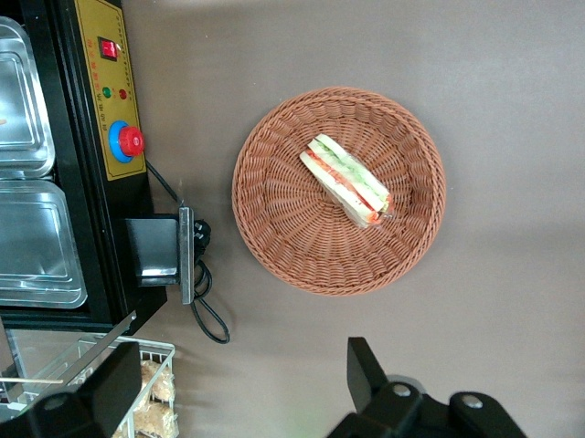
Query: What's the basket's width? Measure in mm.
Result: Approx. 292 mm.
